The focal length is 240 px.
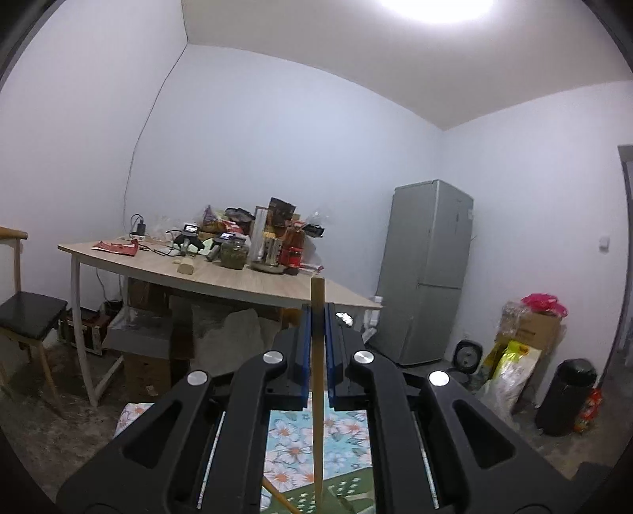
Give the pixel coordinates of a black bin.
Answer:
(566,395)

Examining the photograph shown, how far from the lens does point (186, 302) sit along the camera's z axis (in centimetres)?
145.2

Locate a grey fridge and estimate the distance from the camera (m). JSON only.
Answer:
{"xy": [427, 269], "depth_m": 1.815}

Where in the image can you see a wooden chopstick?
(317, 395)

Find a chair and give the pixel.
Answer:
(28, 316)

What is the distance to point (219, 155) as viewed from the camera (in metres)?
1.85

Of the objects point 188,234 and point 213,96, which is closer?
point 188,234

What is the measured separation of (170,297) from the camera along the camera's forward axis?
57.44 inches

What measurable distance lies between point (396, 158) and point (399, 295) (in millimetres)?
1434

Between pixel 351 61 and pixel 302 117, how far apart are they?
870 mm

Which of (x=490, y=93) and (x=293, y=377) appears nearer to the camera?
(x=293, y=377)

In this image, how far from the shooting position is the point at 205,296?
4.969 ft

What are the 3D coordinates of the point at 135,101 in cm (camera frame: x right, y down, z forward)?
(-149.3, -122.9, 126.3)

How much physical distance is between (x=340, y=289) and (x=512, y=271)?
1678 millimetres

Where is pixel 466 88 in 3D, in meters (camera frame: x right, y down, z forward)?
(1.593, -1.761, 1.804)

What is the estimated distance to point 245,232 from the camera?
5.693 ft

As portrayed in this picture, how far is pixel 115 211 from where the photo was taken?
1500mm

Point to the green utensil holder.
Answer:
[336, 492]

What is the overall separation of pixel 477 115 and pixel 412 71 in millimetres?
1003

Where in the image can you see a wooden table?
(222,273)

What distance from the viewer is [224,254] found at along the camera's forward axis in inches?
40.36

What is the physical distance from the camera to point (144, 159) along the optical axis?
1.64m

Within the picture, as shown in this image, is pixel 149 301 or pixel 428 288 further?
pixel 428 288
